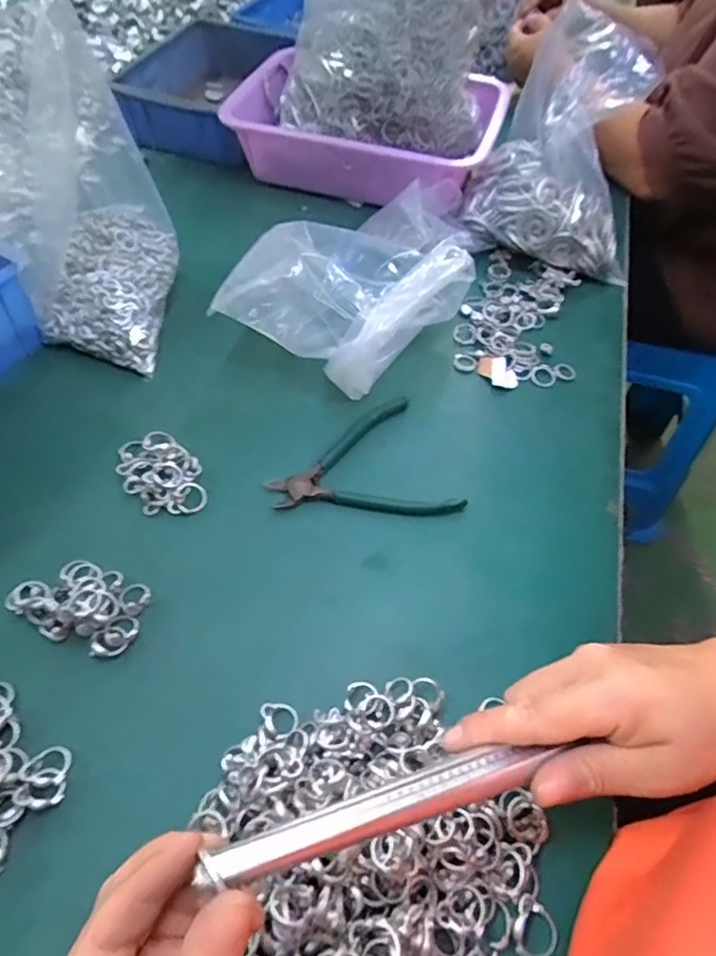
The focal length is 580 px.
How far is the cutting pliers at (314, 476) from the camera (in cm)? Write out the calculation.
Opposite edges: (275, 504), (467, 504)
Real size across the line of sight ~ 15.2 cm
Apparent size = 467 - 275 = 192 px
Distance = focal length * real size / apparent size = 580 * 15.2 / 192 = 45.9 cm
